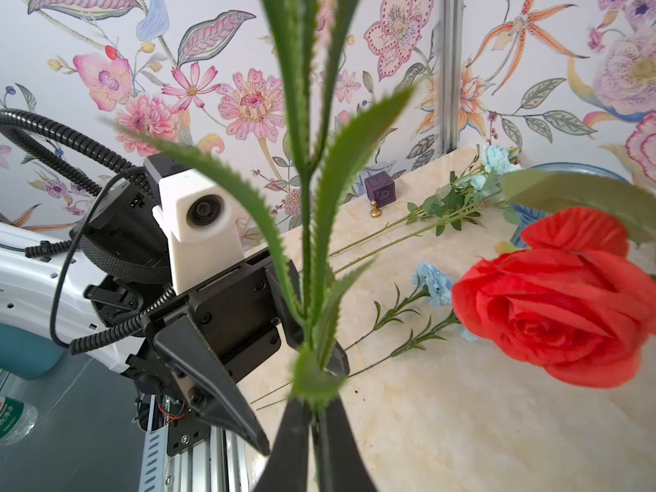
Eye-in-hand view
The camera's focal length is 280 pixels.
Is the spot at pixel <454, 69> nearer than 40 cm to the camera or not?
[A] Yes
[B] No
B
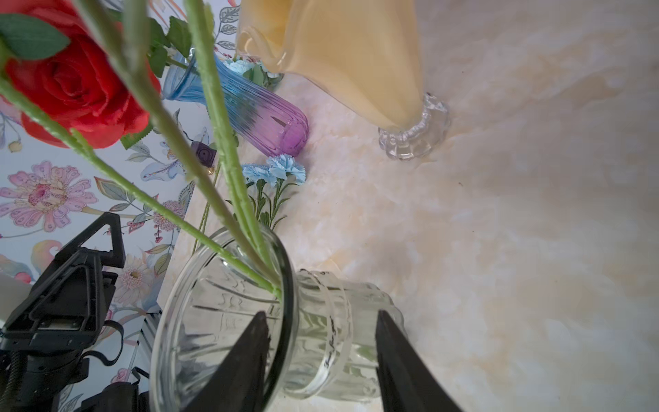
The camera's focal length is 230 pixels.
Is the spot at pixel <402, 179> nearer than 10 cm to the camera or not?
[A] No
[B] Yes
A
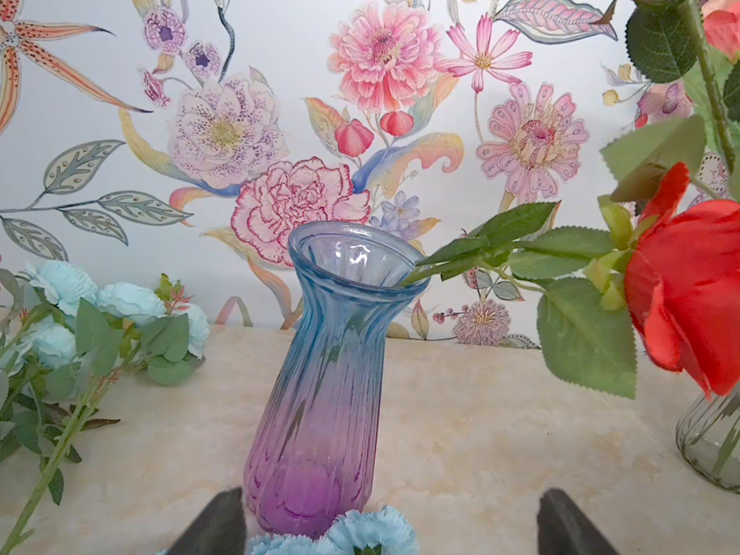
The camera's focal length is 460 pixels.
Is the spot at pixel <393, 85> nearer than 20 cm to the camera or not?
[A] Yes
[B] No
B
